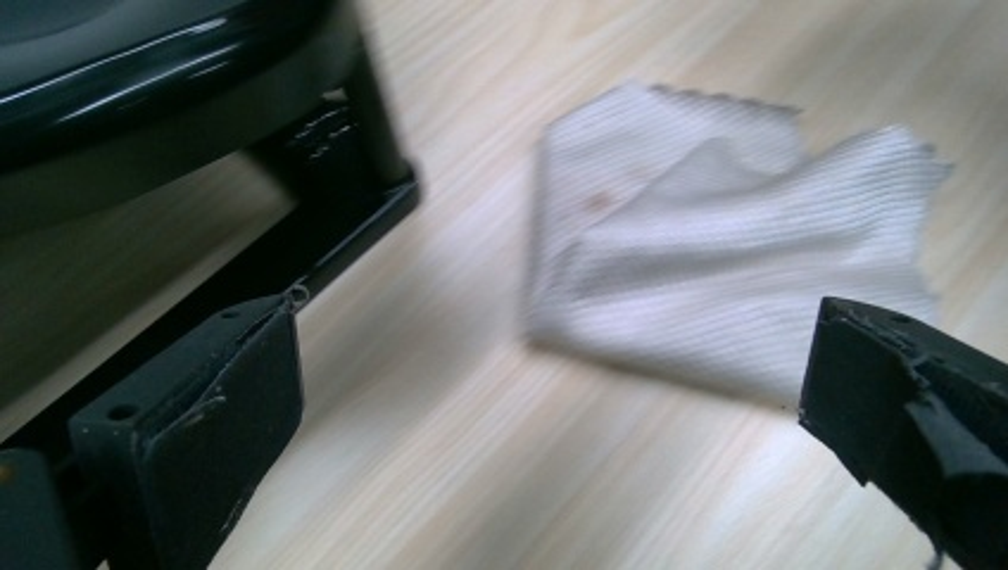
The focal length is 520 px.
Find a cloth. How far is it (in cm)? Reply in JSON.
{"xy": [723, 260], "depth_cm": 20.1}
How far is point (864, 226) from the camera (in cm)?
20.5
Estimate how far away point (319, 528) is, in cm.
16.3
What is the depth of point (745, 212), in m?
0.209
